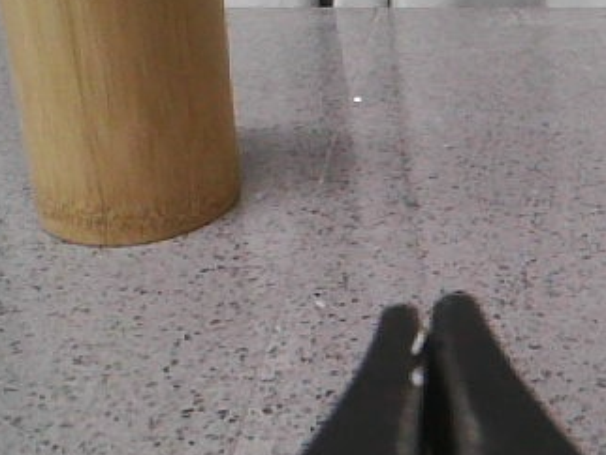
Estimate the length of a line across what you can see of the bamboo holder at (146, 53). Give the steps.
Actual span ~ 7.4 cm
Edge pixels: (12, 67), (225, 45)
Span in the image = sqrt((225 - 12)**2 + (67 - 45)**2) = 214 px
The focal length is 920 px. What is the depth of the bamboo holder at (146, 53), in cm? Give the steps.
Depth = focal length * actual span / span in the image = 920 * 7.4 / 214 = 31.8 cm
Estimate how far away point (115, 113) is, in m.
0.33
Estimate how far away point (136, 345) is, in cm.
28.9
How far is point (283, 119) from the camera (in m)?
0.47
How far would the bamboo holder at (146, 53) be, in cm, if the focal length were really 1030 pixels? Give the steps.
Depth = focal length * actual span / span in the image = 1030 * 7.4 / 214 = 35.6 cm
